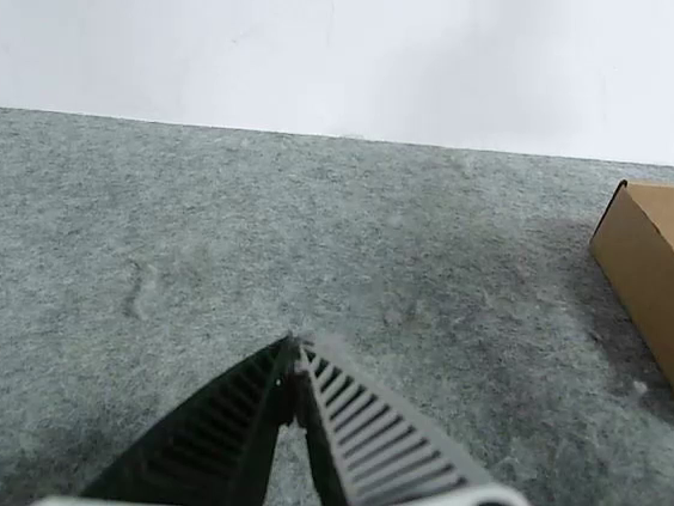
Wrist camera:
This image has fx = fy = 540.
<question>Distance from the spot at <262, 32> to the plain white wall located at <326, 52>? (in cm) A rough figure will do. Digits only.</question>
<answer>5</answer>
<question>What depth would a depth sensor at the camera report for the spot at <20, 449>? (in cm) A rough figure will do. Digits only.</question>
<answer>21</answer>
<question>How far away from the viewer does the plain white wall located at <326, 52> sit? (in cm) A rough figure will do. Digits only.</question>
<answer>41</answer>
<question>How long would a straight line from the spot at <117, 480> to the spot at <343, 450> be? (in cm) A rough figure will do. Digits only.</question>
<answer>4</answer>
